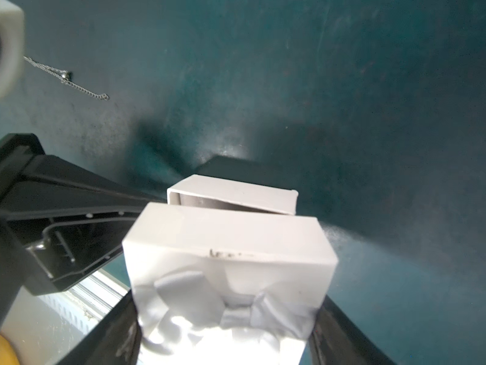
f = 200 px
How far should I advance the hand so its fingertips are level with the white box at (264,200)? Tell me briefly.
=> 1.2 in forward.
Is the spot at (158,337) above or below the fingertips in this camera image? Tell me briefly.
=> The spot at (158,337) appears below the fingertips in the camera image.
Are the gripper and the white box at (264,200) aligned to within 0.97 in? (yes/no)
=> no
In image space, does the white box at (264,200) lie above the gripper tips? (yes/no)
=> Yes.
